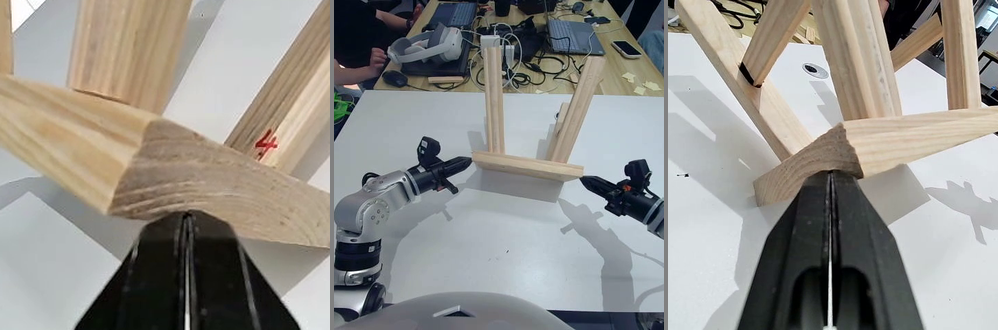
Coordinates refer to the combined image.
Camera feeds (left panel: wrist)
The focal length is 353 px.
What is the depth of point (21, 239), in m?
0.308
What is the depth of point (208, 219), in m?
0.090
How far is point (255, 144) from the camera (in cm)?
17.2
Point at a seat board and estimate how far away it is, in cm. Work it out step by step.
Location: (48, 138)
Opposite edges: (112, 215), (143, 110)
Apparent size = √((143 − 112)² + (215 − 110)²) = 109 px
Physical size ≈ 2.9 cm
Distance from the camera = focal length × physical size ÷ apparent size = 353 × 2.9 ÷ 109 = 9.4 cm
